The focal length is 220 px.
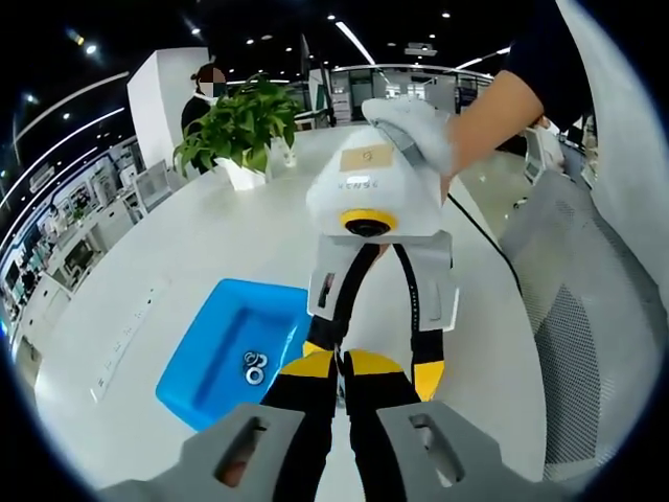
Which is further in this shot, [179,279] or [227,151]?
[227,151]

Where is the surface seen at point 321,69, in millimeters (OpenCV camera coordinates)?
(-150, -1564, 1407)

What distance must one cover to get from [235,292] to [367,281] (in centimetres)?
16.7

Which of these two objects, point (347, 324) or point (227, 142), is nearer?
point (347, 324)

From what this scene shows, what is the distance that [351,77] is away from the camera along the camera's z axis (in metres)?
4.581

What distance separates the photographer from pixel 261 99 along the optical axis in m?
0.471

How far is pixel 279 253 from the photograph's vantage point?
353mm

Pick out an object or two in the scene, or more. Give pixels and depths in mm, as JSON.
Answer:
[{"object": "potted plant", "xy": [241, 126], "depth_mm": 418}]

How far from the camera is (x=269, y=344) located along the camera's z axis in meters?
0.222

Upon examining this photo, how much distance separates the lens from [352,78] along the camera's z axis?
459.7 cm

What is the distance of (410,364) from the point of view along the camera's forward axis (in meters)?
0.190

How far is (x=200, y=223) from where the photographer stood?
1.638 feet

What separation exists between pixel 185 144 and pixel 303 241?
0.477 metres

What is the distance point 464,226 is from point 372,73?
6.232 meters

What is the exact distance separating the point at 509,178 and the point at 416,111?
3929mm

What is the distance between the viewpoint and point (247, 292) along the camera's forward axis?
23.9 cm

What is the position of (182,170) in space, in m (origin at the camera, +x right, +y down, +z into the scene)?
(-0.403, -0.210, 0.436)

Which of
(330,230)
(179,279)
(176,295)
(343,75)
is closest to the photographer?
(330,230)
